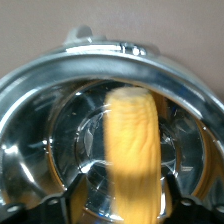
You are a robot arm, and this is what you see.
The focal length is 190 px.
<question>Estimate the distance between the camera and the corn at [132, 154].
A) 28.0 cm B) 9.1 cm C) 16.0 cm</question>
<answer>C) 16.0 cm</answer>
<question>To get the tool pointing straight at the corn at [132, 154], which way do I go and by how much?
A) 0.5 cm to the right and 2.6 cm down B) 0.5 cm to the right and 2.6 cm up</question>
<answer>B) 0.5 cm to the right and 2.6 cm up</answer>
